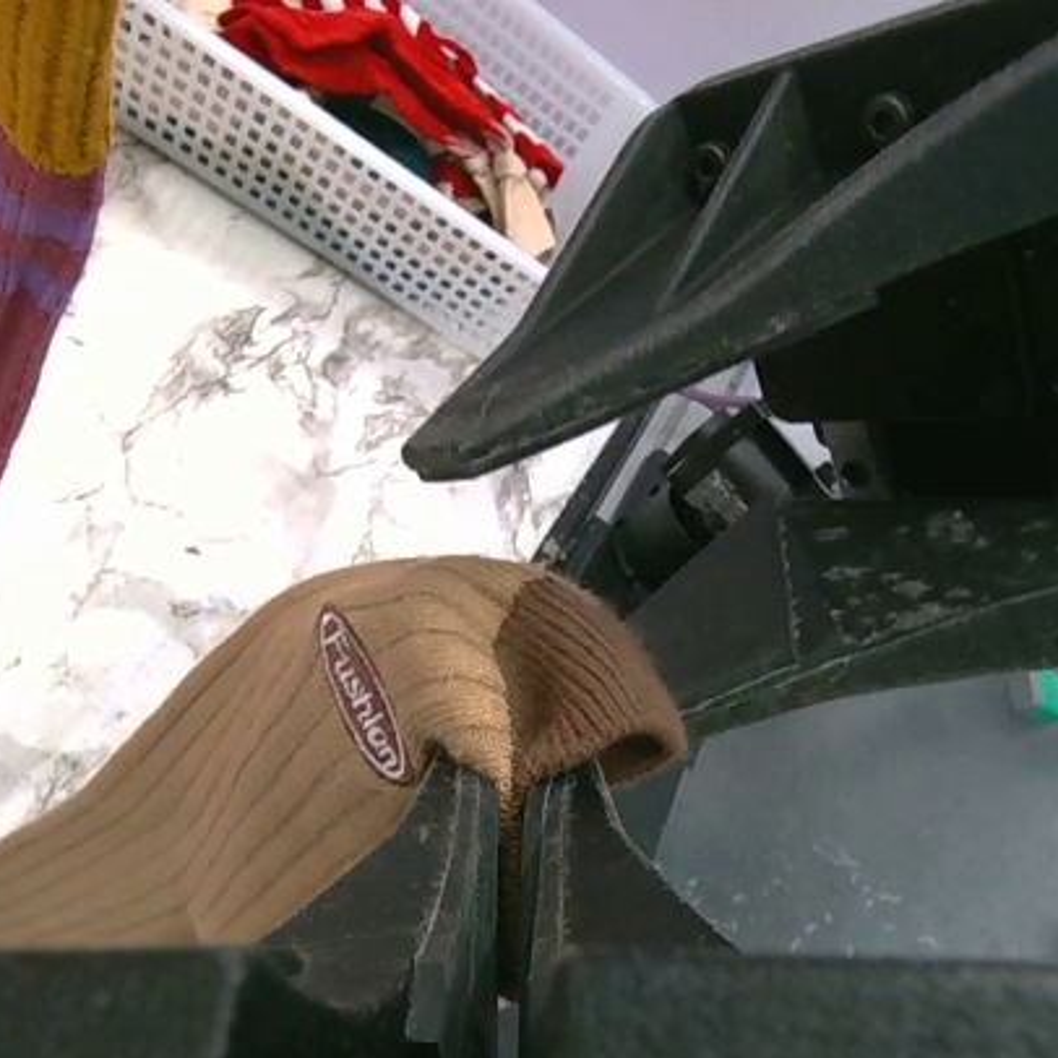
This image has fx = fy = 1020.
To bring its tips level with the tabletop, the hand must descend 30.4 cm.
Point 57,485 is 0.0 cm above the tabletop.
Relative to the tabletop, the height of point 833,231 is 37.5 cm.
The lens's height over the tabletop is 42.3 cm.
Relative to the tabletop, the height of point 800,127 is 36.8 cm.
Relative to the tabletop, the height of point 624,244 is 34.3 cm.
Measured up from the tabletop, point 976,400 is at 35.7 cm.
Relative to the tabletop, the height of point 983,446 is 34.9 cm.
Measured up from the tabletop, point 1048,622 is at 35.6 cm.
